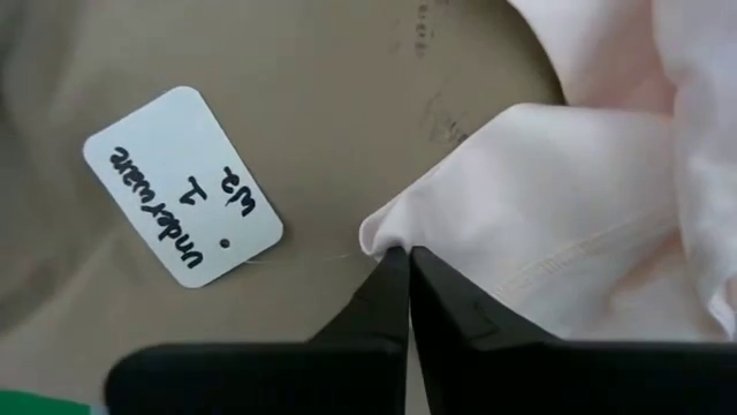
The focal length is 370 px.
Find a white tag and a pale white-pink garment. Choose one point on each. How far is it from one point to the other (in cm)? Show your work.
White tag: pixel (162, 159), depth ≈ 10.6 cm
Pale white-pink garment: pixel (559, 208), depth ≈ 11.9 cm
Gap across the image ≈ 12.1 cm
Depth gap = 11.9 - 10.6 = 1.3 cm
Straight-line distance = √(gap across the image² + depth gap²) = √(12.1² + 1.3²) = 12.2 cm
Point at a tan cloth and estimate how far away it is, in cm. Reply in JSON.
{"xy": [349, 87], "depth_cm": 11.2}
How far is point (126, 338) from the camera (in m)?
0.105
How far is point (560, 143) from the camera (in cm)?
11.6
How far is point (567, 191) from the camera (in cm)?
11.8
